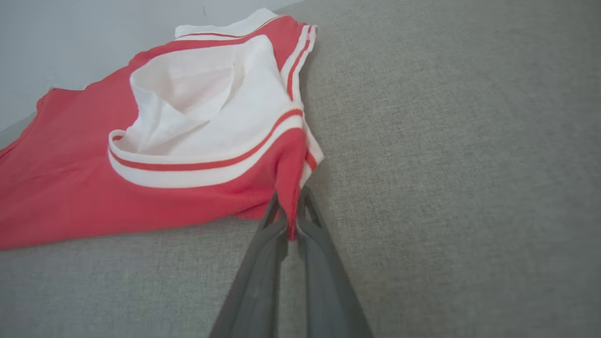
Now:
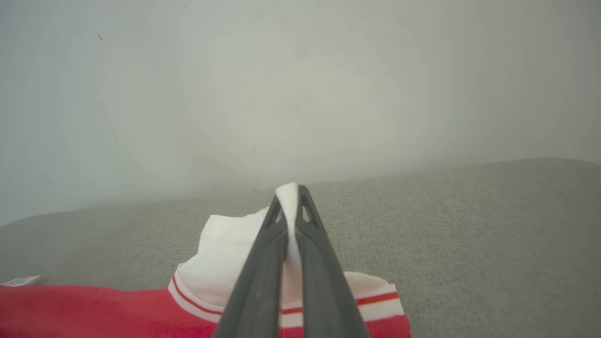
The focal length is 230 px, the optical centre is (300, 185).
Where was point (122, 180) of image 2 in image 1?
[81, 67]
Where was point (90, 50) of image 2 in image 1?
out of view
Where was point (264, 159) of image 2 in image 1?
[209, 11]
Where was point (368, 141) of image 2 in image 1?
out of view
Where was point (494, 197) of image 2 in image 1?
out of view
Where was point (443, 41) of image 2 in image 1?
out of view
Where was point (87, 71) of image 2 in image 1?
out of view
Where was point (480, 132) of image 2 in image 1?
out of view
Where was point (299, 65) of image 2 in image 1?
out of view
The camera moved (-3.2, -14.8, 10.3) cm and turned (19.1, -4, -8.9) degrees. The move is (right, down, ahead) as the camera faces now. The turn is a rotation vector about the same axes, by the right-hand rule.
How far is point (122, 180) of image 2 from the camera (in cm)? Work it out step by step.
Match in image 1: (81, 67)
Lens distortion: too large to triangulate
Estimated depth ≈ 51.3 cm
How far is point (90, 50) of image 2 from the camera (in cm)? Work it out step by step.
Match in image 1: out of view, so can't triangulate
Estimated depth ≈ 37.1 cm
